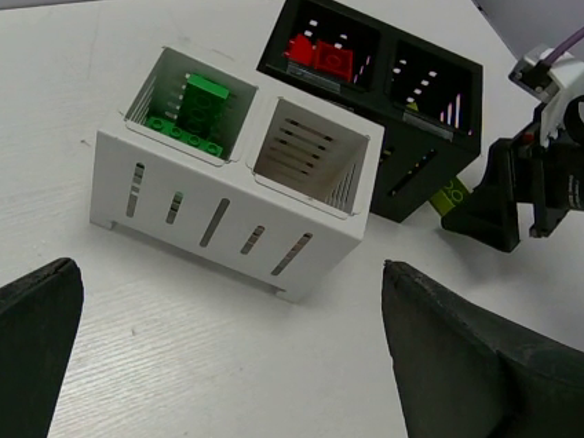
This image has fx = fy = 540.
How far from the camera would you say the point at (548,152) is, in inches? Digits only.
18.2
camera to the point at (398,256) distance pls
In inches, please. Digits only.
21.1
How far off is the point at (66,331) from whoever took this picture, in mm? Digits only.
134
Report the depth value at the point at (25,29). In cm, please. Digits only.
50.3
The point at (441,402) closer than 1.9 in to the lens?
no
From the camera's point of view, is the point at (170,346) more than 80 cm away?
no
